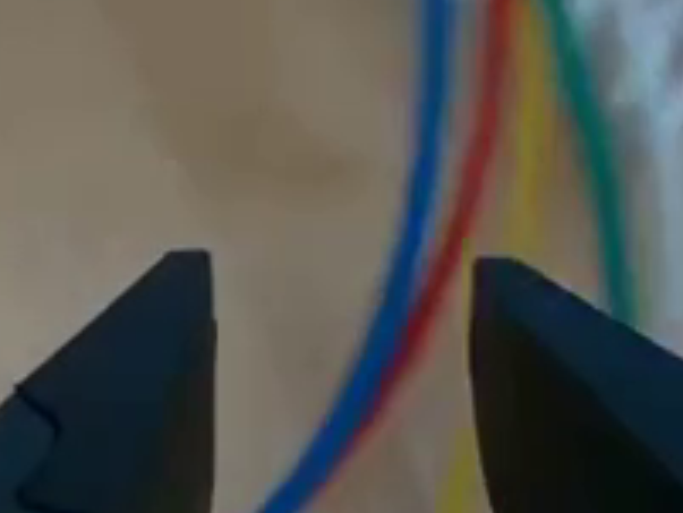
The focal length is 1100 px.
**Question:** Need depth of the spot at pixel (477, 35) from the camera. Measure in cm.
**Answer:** 22.6 centimeters

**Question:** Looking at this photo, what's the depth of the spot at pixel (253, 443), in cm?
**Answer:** 18.5 centimeters

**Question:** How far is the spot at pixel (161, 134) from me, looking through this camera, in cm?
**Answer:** 21.2 centimeters

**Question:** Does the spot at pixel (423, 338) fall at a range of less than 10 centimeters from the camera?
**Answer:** No

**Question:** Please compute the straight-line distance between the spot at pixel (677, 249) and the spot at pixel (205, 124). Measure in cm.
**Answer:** 8.9 centimeters

